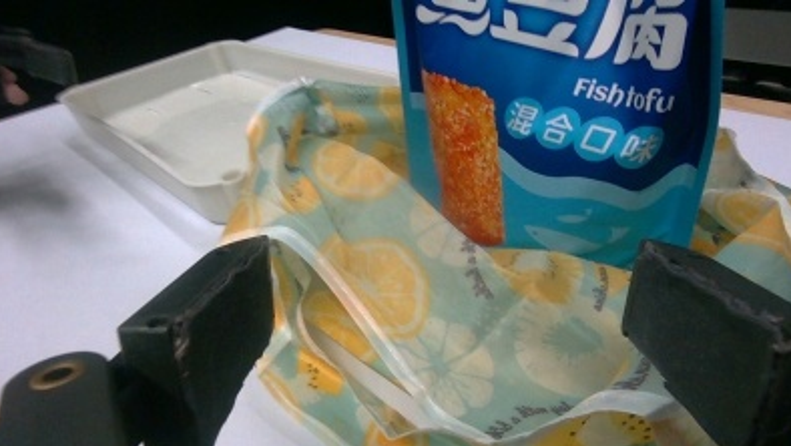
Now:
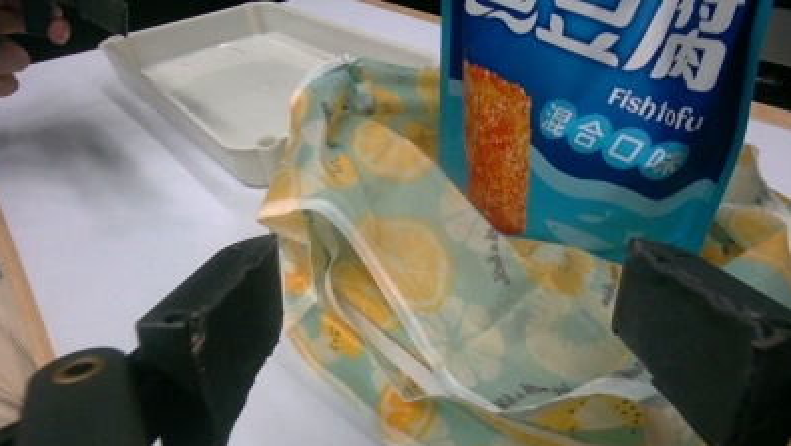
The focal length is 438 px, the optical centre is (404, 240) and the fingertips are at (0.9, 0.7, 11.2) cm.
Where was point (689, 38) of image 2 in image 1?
[648, 16]
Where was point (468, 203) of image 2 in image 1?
[441, 217]
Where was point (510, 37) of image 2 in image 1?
[466, 39]
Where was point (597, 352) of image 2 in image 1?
[595, 362]
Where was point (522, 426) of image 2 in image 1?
out of view
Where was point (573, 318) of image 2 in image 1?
[564, 327]
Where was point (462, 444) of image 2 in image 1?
out of view
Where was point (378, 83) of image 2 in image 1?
[338, 104]
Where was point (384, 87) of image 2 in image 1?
[345, 107]
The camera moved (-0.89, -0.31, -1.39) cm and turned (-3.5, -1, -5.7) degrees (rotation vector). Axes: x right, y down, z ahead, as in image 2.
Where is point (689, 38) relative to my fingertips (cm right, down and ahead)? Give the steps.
Match in image 1: (648, 16)
Lens distortion: small
With the camera's turn undone = (648, 16) rotated by (3.5, 1, 5.7) degrees = (690, 6)
Parallax in y = 6 - 38 = -32 px
Pixels from centre = 6 - 240 = -234 px
Depth = (focal length × move down - pixels from centre × move ahead) / parallax = (438 × (-0.31) - (-234) × (-1.39)) / (-32) = (-135.78 - 325.26) / (-32) = -461.04 / (-32) = 14.4 cm
Right of the camera = (x - centre x) × depth / focal length = (689 - 404) × 14.4 / 438 = 9.4 cm
Down from the camera = (y - centre y) × depth / focal length = (38 - 240) × 14.4 / 438 = -6.6 cm
From the fingertips = (right, down, depth) - fingertips = (9.4, -6.6, 14.4) - (0.9, 0.7, 11.2) = (8.5, -7.3, 3.2) cm
Between the fingers? no
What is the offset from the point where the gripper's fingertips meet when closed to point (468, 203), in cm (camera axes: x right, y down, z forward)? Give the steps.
Match in image 1: (441, 217)
Lens distortion: small
With the camera's turn undone = (441, 217) rotated by (3.5, 1, 5.7) degrees = (452, 194)
Parallax in x = 452 - 468 = -16 px
Pixels from centre = 452 - 404 = 48 px
Depth = (focal length × move right - pixels from centre × move ahead) / parallax = (438 × (-0.89) - 48 × (-1.39)) / (-16) = (-389.82 - (-66.72)) / (-16) = -323.1 / (-16) = 20.2 cm
Right of the camera = (x - centre x) × depth / focal length = (468 - 404) × 20.2 / 438 = 3.0 cm
Down from the camera = (y - centre y) × depth / focal length = (203 - 240) × 20.2 / 438 = -1.7 cm
From the fingertips = (right, down, depth) - fingertips = (3.0, -1.7, 20.2) - (0.9, 0.7, 11.2) = (2.1, -2.4, 9.0) cm
Between the fingers? no
